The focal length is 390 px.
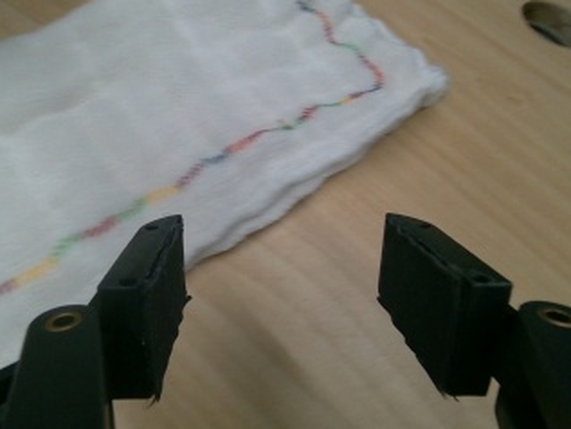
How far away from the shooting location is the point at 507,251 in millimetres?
182

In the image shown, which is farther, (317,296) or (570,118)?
(570,118)

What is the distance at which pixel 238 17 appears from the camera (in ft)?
0.646

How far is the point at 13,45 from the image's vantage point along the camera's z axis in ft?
0.534

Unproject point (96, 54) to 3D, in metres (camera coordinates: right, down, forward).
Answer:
(-0.085, -0.072, 0.168)

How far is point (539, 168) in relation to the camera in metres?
0.212

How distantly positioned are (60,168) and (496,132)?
21.3 centimetres

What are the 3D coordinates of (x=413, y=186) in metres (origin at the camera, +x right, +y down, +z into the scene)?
(0.059, -0.013, 0.187)

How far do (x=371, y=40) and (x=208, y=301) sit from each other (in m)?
0.164

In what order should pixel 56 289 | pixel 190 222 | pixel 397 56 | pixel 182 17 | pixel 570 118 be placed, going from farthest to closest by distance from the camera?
pixel 570 118, pixel 397 56, pixel 182 17, pixel 190 222, pixel 56 289

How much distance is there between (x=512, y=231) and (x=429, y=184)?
0.042 meters

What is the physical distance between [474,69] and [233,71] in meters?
0.149

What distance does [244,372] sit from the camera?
13.2cm

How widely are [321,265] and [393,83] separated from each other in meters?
0.105

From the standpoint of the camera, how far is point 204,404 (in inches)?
4.88

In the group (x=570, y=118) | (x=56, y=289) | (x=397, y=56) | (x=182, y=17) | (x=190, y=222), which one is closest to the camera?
(x=56, y=289)

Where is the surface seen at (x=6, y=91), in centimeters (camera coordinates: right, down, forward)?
(-11.5, -5.1, 15.0)

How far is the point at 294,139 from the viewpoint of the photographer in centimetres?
17.3

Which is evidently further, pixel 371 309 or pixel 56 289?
pixel 371 309

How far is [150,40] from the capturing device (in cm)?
17.7

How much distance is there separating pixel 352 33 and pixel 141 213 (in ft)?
0.494

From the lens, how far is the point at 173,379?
0.125 meters
